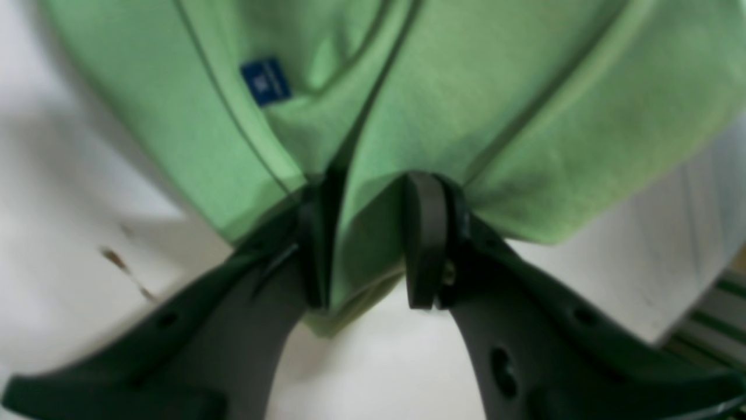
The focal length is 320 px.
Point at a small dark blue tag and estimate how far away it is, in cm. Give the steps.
Position in the image: (266, 80)
Edges: (249, 89), (283, 74)
Apparent size = sqrt((283 - 249)^2 + (89 - 74)^2) = 37 px
Actual size: about 1.3 cm
Depth = focal length * actual size / apparent size = 320 * 1.3 / 37 = 11.2 cm
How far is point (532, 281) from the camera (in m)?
0.067
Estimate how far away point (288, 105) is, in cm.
10.9
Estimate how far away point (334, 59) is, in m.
0.113
